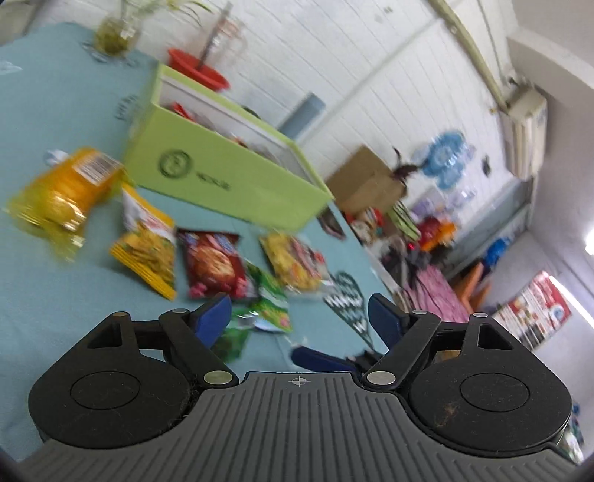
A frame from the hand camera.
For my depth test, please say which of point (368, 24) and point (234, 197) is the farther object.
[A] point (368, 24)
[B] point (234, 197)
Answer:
A
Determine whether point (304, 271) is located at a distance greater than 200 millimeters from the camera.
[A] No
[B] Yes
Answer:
B
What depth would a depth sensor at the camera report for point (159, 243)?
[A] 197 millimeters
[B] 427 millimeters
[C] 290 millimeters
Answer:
A
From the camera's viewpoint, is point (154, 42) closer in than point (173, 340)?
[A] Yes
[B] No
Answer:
B
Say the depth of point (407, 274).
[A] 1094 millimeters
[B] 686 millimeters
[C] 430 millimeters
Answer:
A
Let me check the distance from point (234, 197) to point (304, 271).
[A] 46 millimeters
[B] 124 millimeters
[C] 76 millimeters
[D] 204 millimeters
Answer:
B
